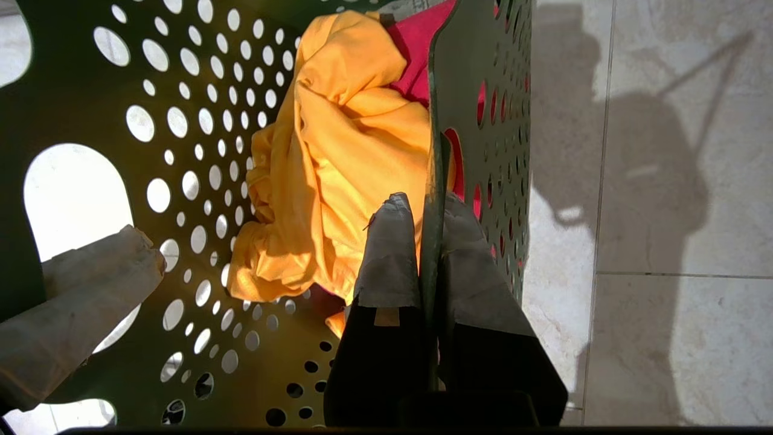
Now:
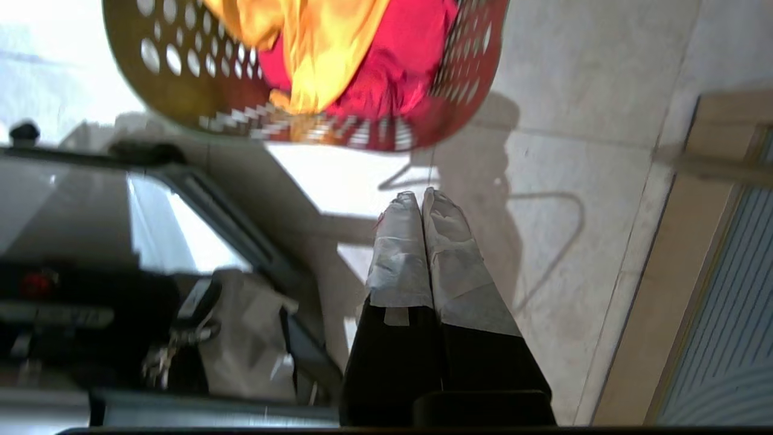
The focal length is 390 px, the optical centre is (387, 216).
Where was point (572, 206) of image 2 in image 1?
out of view
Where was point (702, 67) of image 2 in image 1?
out of view
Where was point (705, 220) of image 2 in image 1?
out of view
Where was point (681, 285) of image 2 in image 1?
out of view
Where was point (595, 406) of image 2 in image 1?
out of view
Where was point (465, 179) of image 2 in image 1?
[640, 341]
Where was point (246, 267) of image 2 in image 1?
out of view
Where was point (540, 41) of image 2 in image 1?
[729, 175]
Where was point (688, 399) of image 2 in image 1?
out of view
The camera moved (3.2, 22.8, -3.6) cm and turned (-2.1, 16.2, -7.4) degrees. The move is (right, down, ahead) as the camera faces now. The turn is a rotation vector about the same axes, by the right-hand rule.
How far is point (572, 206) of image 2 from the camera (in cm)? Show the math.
Same point in image 1: out of view, so can't triangulate
Depth ≈ 61.1 cm
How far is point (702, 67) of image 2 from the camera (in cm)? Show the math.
Same point in image 1: out of view, so can't triangulate
Depth ≈ 56.3 cm
